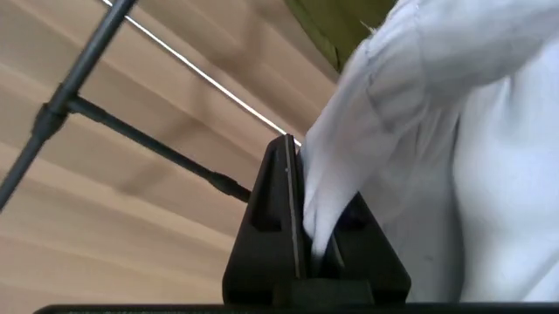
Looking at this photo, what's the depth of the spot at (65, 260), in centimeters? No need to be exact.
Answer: 77 centimeters
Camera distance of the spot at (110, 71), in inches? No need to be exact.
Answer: 23 inches
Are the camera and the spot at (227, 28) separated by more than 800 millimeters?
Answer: no
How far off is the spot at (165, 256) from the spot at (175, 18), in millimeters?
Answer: 703 millimeters
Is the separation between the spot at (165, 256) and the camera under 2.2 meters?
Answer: yes
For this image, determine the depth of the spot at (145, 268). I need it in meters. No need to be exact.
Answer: 0.88 meters
